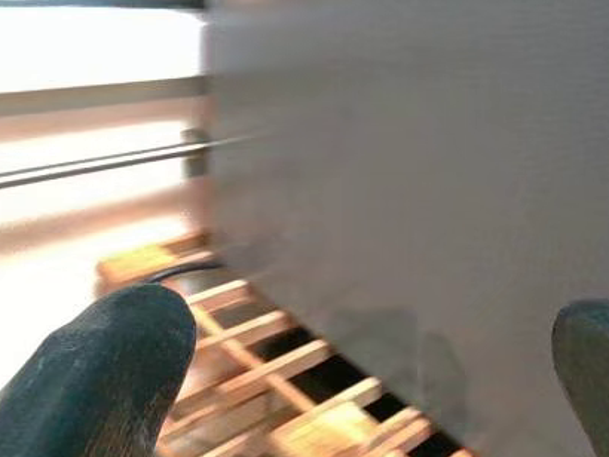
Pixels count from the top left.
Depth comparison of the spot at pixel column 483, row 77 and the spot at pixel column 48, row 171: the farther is the spot at pixel column 48, row 171.
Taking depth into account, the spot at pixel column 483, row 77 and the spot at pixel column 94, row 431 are 220 millimetres apart.
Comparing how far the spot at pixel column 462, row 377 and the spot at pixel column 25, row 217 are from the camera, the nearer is the spot at pixel column 462, row 377.
